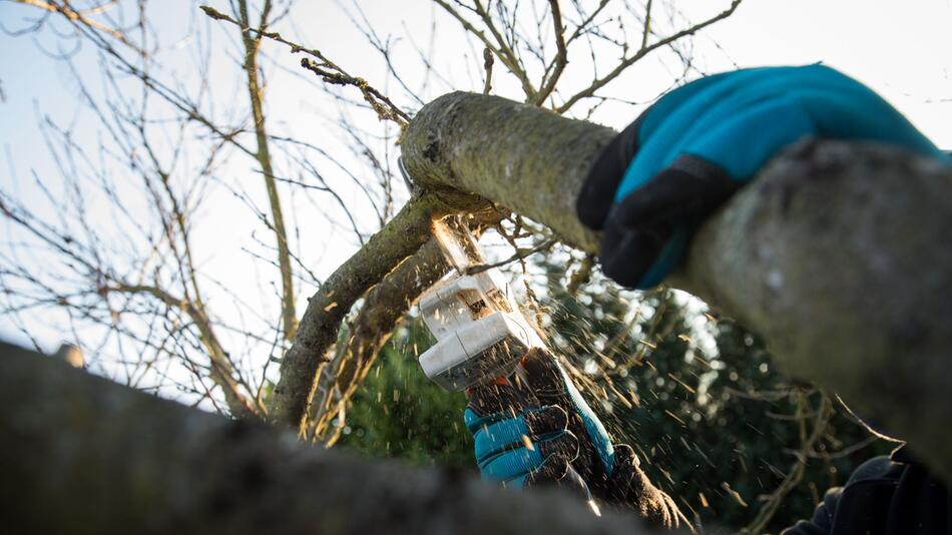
- is the cordless pruning saw @ (x=470, y=316) over 7 centimetres wide
Write 1 for yes and 0 for no.
- 1
- Is the teal glove @ (x=519, y=436) more than 4 centimetres in width? Write 1 for yes and 0 for no.
- 1
